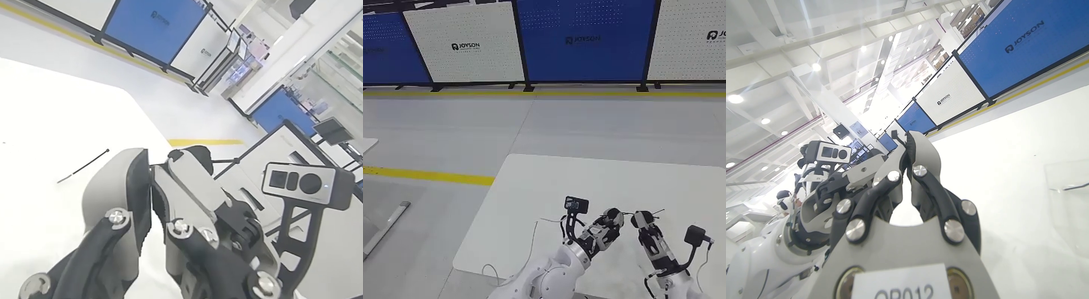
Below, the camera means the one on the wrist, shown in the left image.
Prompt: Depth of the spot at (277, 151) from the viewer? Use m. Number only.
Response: 0.907

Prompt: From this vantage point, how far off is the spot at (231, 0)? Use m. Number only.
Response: 4.888

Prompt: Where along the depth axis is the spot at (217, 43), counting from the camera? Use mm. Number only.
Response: 3260

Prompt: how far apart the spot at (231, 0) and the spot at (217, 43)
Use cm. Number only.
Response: 226.1

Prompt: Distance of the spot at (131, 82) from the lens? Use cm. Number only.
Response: 221.0

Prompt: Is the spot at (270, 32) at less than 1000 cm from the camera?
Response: yes

